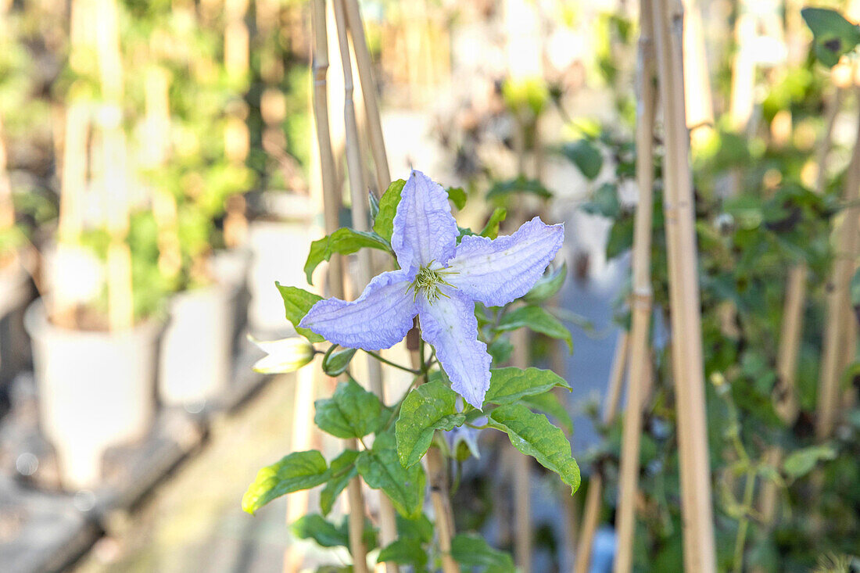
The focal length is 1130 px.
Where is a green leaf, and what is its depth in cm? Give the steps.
Location: (538, 441)
Endpoints: (499, 406), (578, 477)
Apparent span = √((578 - 499)² + (477 - 406)²) = 106 px
True span ≈ 4.0 cm
Depth = focal length · true span / apparent span = 1130 · 4.0 / 106 = 42.6 cm
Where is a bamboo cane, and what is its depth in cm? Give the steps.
Location: (596, 474)
Endpoints: (578, 572), (624, 330)
Apparent span = √((624 - 578)² + (572 - 330)²) = 246 px
True span ≈ 14.7 cm
Depth = focal length · true span / apparent span = 1130 · 14.7 / 246 = 67.5 cm
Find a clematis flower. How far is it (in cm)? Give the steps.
Location: (438, 287)
Endpoints: (333, 341), (562, 224)
Apparent span = √((562 - 333)² + (341 - 224)²) = 257 px
True span ≈ 9.5 cm
Depth = focal length · true span / apparent span = 1130 · 9.5 / 257 = 41.8 cm
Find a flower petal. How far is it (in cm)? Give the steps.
Location: (505, 263)
Endpoints: (453, 284), (564, 236)
Apparent span = √((564 - 453)² + (284 - 236)²) = 121 px
True span ≈ 4.5 cm
Depth = focal length · true span / apparent span = 1130 · 4.5 / 121 = 42.0 cm
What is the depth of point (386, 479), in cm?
45.9
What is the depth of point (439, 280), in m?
0.43
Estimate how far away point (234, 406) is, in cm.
170.3
